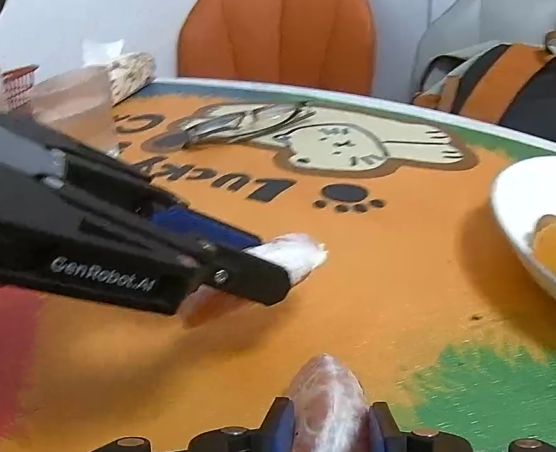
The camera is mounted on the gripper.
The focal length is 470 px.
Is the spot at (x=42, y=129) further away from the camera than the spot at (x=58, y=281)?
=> Yep.
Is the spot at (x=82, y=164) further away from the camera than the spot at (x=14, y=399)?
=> Nope.
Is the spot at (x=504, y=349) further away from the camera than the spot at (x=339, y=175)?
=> Nope.
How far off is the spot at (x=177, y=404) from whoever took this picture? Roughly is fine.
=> About 214 millimetres.
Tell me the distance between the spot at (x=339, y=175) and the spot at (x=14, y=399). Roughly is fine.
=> About 296 millimetres.
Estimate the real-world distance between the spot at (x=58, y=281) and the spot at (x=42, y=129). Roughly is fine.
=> About 109 millimetres.
